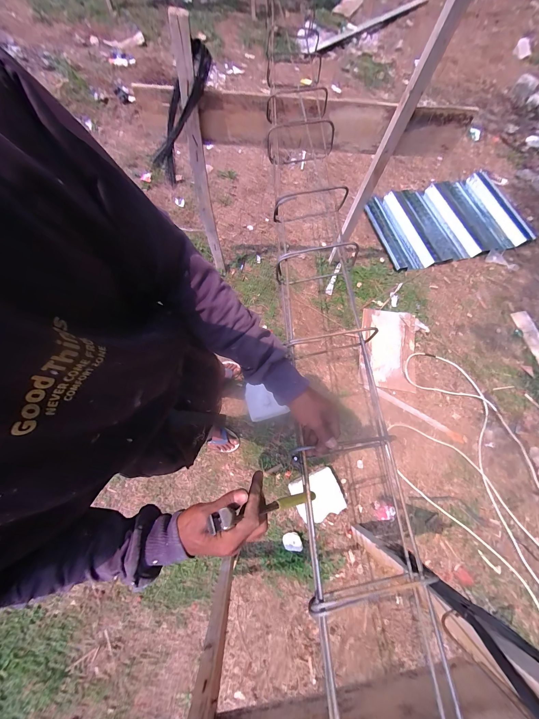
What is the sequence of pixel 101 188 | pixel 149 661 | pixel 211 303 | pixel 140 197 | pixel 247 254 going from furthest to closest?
pixel 247 254 → pixel 149 661 → pixel 211 303 → pixel 140 197 → pixel 101 188

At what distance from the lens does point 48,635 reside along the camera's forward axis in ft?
3.350

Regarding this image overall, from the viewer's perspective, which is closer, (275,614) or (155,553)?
(155,553)

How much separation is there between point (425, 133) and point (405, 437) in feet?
4.346

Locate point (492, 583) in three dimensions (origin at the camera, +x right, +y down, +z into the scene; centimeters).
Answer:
(96.6, 97.1, 115.6)

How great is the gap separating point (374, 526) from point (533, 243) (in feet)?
7.130

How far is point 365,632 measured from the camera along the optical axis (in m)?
1.071

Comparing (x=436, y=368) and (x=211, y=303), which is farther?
(x=436, y=368)

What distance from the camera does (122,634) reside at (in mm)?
1047

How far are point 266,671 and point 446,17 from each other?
220.7cm

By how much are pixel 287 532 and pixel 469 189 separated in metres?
2.717

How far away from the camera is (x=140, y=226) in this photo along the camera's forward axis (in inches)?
11.70

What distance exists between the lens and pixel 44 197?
0.658 ft

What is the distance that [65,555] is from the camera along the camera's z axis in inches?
12.11

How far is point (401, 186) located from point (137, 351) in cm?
249.5

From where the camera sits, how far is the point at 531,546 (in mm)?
1201

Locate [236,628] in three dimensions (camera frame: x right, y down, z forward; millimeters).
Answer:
(-132, 1067, 1055)

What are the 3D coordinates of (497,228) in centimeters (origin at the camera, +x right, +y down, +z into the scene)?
(159.7, -92.0, 186.5)

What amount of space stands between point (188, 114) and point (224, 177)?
3.420 ft

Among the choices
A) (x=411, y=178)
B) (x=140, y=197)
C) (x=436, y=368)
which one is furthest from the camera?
(x=411, y=178)

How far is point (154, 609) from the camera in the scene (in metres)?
1.066

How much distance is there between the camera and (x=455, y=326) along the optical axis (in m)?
1.628

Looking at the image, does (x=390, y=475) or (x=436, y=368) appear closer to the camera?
(x=390, y=475)
